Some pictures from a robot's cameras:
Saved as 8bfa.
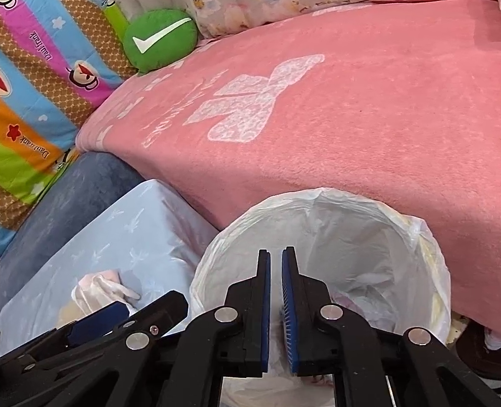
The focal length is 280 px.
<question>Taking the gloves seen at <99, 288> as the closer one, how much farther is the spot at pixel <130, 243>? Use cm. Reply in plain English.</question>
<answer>About 11.1 centimeters.</answer>
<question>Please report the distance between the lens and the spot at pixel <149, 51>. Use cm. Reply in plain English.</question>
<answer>It's about 105.8 centimeters away.</answer>
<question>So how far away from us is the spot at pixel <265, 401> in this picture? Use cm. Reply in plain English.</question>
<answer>It's roughly 19.6 centimeters from the lens.</answer>
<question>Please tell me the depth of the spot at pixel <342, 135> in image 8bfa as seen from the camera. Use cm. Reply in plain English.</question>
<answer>32.0 centimeters.</answer>
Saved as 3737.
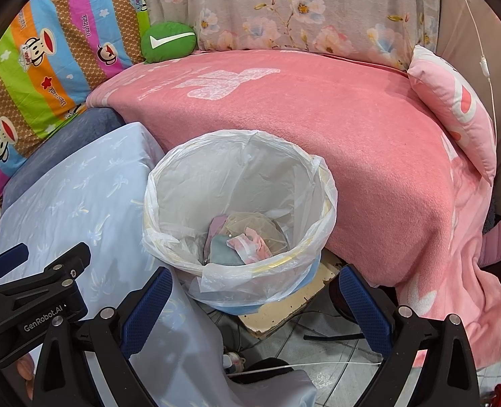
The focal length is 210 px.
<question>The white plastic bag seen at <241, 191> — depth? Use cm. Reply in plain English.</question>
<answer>Roughly 41.4 centimeters.</answer>
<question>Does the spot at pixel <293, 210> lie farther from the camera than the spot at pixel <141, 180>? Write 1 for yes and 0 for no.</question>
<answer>1</answer>
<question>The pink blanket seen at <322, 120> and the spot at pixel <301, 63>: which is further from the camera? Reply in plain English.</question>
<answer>That's the spot at pixel <301, 63>.</answer>
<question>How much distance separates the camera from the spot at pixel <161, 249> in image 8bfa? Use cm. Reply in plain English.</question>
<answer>It's roughly 39.5 centimeters from the lens.</answer>
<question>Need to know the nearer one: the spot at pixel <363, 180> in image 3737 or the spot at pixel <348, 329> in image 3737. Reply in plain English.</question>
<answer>Should be the spot at pixel <363, 180> in image 3737.</answer>
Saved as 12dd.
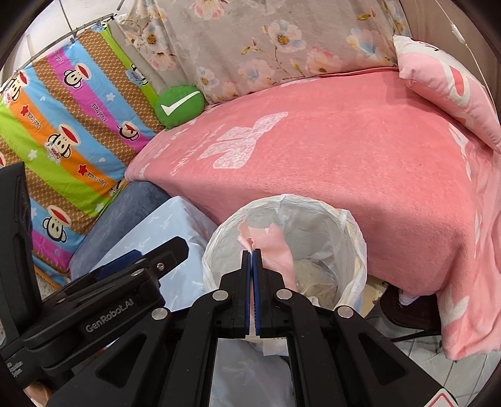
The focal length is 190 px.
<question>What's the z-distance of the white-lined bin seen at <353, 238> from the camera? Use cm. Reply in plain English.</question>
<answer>23.0 centimeters.</answer>
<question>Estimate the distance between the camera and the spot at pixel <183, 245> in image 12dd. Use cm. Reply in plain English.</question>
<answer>That's 13.3 centimeters.</answer>
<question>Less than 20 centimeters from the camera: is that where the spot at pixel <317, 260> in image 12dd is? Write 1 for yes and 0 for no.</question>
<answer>0</answer>
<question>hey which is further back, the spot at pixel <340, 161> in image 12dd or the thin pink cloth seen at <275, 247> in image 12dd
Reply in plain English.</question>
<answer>Looks like the spot at pixel <340, 161> in image 12dd.</answer>
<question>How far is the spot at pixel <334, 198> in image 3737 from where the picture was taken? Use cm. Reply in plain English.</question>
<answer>Somewhere near 22.5 centimeters.</answer>
